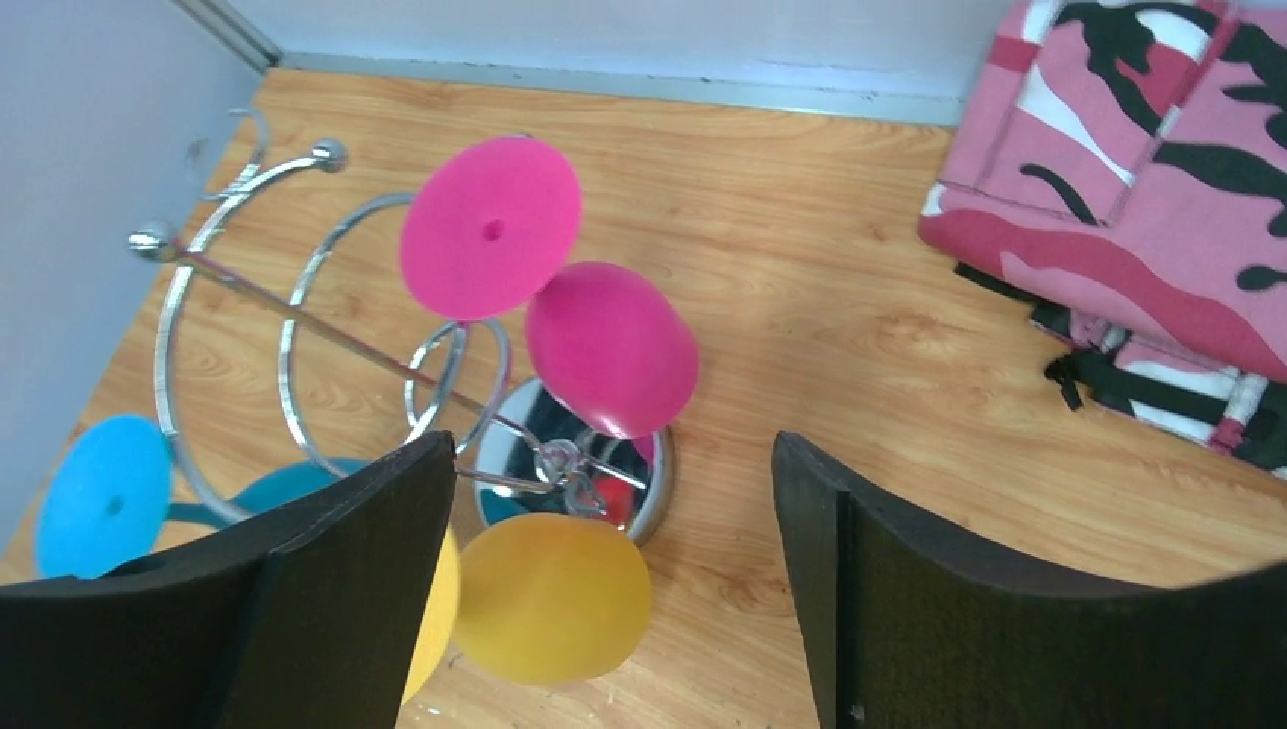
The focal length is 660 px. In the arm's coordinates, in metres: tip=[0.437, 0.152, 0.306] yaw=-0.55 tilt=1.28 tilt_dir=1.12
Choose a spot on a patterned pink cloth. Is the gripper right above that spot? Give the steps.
Patterned pink cloth: at (1105, 201)
Where the gripper would land: (772, 564)
Offset right in the picture ≈ 0.196 m
Offset up in the picture ≈ 0.168 m
Picture right, in the arm's axes = (cos(yaw), sin(yaw)) = (cos(-0.55), sin(-0.55)) = (0.853, -0.523)
Picture up, in the arm's axes = (-sin(yaw), cos(yaw)) = (0.523, 0.853)
Move = offset right · picture right + offset up · picture up = 0.196 · (0.853, -0.523) + 0.168 · (0.523, 0.853) = (0.255, 0.041) m
New position = tip + move = (0.437, 0.152) + (0.255, 0.041) = (0.692, 0.193) m
Distance to move = √(0.255² + 0.041²) = 0.258 m
Lined up (within 0.02 m)? 0.258 ≥ 0.02, so no
